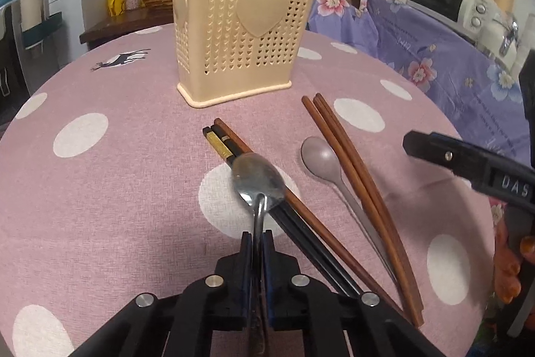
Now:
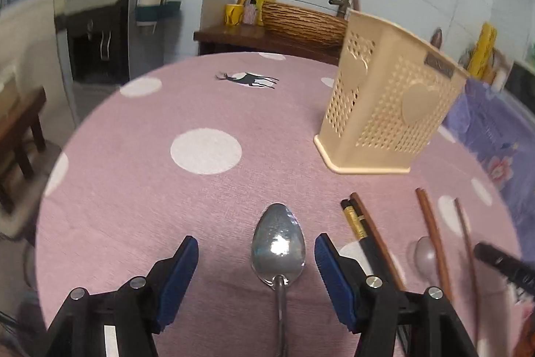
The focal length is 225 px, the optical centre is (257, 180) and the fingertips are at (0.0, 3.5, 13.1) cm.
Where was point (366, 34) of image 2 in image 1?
out of view
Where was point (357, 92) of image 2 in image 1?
[187, 24]
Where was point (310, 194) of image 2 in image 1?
[171, 135]
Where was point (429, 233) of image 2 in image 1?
[322, 134]
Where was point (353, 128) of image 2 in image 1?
[196, 59]
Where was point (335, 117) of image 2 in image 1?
[182, 57]
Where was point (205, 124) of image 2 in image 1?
[80, 113]
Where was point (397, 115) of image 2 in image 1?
[238, 30]
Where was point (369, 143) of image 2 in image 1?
[223, 67]
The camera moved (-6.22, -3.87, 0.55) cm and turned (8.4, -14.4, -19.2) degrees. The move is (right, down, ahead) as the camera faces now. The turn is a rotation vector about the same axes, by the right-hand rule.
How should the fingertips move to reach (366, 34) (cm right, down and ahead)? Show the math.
Same point in image 1: out of view, so can't triangulate
Depth by eye ~ 13.9 cm
Right of the camera ~ 9.0 cm
Down from the camera ~ -11.9 cm
From the fingertips = (right, down, depth) - fingertips = (9.0, -11.9, 13.9) - (0.0, 3.5, 13.1) = (9.0, -15.4, 0.8) cm
Between the fingers? no
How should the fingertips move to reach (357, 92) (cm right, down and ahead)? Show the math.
Same point in image 1: (187, 24)
Lens distortion: too large to triangulate
Depth by eye ~ 16.9 cm
Right of the camera ~ 8.6 cm
Down from the camera ~ -7.6 cm
From the fingertips = (right, down, depth) - fingertips = (8.6, -7.6, 16.9) - (0.0, 3.5, 13.1) = (8.6, -11.1, 3.8) cm
Between the fingers? no
